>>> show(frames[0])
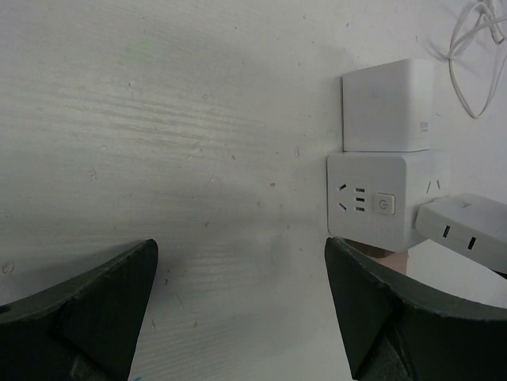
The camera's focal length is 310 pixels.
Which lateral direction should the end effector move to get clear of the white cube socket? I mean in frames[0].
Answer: left
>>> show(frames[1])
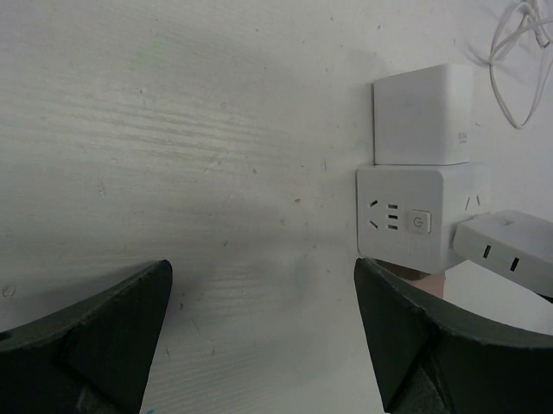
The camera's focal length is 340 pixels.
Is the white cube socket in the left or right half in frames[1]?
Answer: right
